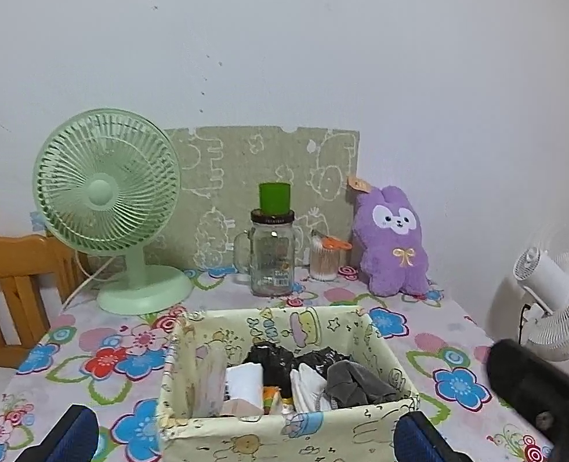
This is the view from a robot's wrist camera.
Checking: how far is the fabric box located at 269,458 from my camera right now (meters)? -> 0.222 meters.
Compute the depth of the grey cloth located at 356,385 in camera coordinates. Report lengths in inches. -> 10.1 inches.
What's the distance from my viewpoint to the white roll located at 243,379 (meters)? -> 0.304 meters.
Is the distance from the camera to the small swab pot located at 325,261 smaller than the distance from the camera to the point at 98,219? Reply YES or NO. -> NO.
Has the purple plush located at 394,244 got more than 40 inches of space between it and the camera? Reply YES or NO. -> NO.
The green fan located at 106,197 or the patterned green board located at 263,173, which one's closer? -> The green fan.
